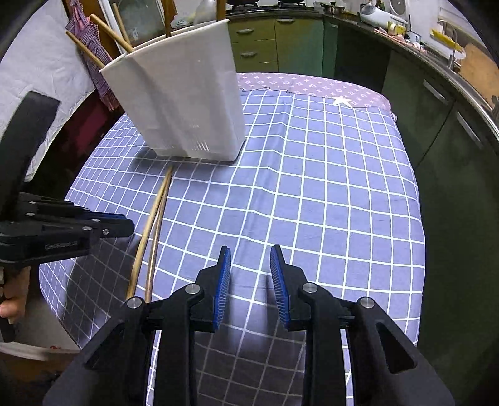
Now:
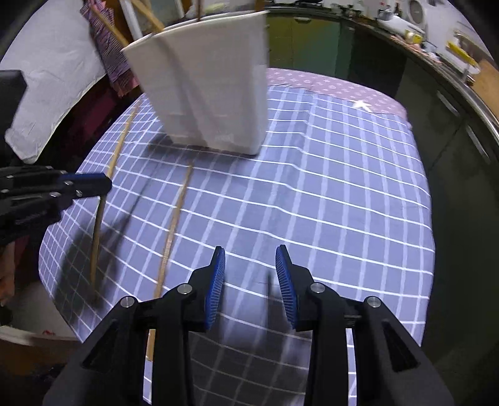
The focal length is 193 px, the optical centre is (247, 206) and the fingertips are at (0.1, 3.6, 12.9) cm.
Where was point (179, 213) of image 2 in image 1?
[161, 223]
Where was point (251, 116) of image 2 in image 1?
[222, 123]
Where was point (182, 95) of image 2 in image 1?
[158, 109]
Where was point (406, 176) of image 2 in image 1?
[392, 169]
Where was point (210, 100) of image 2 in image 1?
[183, 111]
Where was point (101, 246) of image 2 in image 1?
[94, 258]
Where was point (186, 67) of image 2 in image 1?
[158, 82]
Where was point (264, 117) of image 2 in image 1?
[239, 123]
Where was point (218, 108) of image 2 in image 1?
[191, 119]
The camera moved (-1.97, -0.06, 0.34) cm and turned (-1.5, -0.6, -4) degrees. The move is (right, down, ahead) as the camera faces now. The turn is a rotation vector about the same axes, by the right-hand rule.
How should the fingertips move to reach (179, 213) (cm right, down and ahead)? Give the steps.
In image 1: (161, 223)
Lens distortion: too large to triangulate
Estimated depth ≈ 20.4 cm
Right of the camera ≈ -7.6 cm
Down from the camera ≈ 0.9 cm
Offset = (right, down, depth) - fingertips = (-7.6, 0.9, 20.4) - (0.1, 3.6, 12.9) = (-7.7, -2.7, 7.5) cm
Would the fingertips close on that exact spot? no
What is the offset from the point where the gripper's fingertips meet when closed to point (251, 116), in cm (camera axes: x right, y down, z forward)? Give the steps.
In image 1: (222, 123)
Lens distortion: too large to triangulate
Estimated depth ≈ 16.9 cm
Right of the camera ≈ 0.3 cm
Down from the camera ≈ -8.6 cm
Offset = (right, down, depth) - fingertips = (0.3, -8.6, 16.9) - (0.1, 3.6, 12.9) = (0.2, -12.2, 4.0) cm
Would the fingertips close on that exact spot? no
